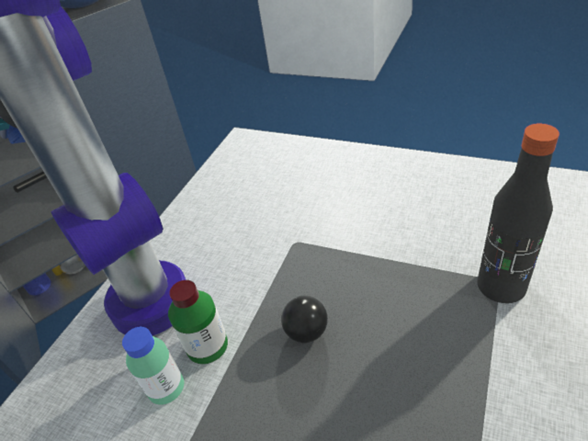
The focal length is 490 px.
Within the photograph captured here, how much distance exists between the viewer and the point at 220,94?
8.447 ft

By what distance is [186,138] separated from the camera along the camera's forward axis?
2.297m

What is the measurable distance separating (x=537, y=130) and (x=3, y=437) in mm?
666

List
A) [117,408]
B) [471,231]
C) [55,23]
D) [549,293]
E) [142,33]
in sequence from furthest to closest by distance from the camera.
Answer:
[142,33]
[471,231]
[549,293]
[117,408]
[55,23]

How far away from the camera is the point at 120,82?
137.4cm

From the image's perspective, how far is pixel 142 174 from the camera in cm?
156.2

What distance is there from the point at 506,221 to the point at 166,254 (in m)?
0.479

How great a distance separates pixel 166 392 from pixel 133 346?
0.270 ft

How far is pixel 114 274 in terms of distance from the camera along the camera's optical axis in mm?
580

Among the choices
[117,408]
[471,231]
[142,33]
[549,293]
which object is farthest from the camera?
[142,33]

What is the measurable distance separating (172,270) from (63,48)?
0.997ft

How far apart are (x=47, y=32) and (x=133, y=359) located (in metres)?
0.326

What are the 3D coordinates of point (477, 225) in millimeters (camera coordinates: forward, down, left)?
(707, 7, -266)

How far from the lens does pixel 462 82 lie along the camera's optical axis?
2358mm

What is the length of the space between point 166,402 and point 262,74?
92.38 inches

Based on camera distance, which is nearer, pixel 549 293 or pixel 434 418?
pixel 434 418

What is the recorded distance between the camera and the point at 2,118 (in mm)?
645

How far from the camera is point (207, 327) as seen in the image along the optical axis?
55.5 cm

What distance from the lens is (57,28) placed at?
510mm

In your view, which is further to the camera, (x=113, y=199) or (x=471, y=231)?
(x=471, y=231)

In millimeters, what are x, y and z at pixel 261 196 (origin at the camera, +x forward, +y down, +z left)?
(816, -41, 55)

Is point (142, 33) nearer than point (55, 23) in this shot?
No

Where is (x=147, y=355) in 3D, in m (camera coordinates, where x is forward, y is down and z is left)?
(0.511, 0.141, 0.154)
